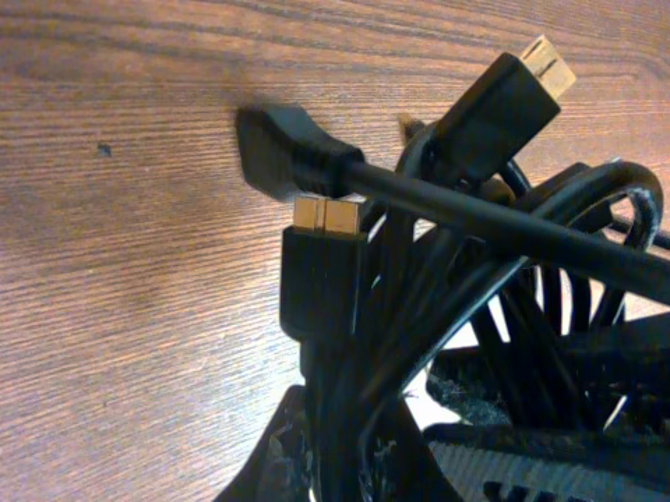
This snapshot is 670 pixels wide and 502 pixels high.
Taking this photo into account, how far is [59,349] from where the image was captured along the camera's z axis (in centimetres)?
16.1

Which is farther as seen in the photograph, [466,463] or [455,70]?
[455,70]

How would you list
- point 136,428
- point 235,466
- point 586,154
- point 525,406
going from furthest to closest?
point 586,154 > point 235,466 > point 136,428 > point 525,406

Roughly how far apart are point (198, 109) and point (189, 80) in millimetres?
11

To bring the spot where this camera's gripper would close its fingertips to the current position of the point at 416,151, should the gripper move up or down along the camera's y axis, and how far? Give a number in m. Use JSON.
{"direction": "up", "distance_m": 0.060}

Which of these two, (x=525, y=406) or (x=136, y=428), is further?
(x=136, y=428)

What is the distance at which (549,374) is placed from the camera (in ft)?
0.36

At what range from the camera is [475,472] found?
95 millimetres

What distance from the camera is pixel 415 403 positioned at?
0.795 ft

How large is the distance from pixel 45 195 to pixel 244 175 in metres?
0.07

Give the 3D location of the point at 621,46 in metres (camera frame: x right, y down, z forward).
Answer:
(0.222, -0.158, 0.339)

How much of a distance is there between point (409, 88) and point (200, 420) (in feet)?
0.61

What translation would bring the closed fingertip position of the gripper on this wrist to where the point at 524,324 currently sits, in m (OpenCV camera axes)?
(0.044, -0.016, 0.015)

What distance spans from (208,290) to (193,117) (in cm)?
6.9

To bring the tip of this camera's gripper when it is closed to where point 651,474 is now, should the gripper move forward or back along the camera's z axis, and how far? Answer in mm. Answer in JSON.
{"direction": "back", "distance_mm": 18}

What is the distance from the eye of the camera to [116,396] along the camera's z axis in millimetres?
172

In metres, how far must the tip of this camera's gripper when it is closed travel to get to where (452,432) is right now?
0.02

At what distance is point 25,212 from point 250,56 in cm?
10.2

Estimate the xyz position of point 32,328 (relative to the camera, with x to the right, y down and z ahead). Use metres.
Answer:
(-0.102, 0.026, 0.156)

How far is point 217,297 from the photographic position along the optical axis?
0.19m

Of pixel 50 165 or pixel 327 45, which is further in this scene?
pixel 327 45

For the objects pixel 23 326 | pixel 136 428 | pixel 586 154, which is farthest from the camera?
pixel 586 154

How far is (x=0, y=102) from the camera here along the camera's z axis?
14.8cm

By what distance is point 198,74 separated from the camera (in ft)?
0.59

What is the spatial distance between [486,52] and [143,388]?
0.25 metres

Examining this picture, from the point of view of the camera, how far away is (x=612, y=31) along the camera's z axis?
33.0 centimetres

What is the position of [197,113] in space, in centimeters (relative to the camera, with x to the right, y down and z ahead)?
(-5.4, -5.4, 18.0)
